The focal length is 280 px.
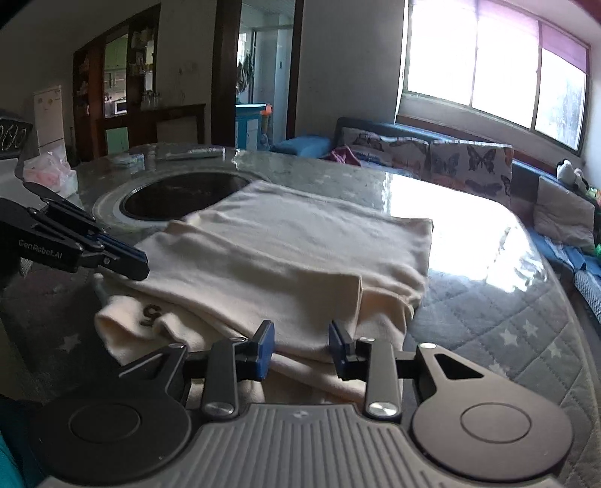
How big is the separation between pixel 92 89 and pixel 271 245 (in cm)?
487.8

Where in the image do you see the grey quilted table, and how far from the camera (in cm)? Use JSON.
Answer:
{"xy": [488, 319], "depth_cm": 21.8}

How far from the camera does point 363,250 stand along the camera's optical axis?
11.14 inches

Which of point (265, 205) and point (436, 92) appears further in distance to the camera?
point (436, 92)

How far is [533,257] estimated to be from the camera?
0.331 meters

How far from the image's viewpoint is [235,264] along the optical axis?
0.226 metres

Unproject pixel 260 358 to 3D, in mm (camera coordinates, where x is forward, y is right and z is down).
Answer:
(97, -15, 36)

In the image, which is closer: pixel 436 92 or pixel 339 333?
pixel 339 333

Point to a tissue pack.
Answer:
[49,173]

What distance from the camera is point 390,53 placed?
5.155 feet

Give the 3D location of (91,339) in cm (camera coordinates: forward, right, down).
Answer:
(16.8, -16.4, 6.2)

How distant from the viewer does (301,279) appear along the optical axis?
210 mm

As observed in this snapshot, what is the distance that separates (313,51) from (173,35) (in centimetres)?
160.3

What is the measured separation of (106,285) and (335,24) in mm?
2340

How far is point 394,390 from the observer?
66mm

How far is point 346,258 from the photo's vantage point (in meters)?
0.270

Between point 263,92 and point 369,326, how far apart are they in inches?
184.20

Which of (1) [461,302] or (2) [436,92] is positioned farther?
(2) [436,92]

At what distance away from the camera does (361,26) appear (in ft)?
4.973
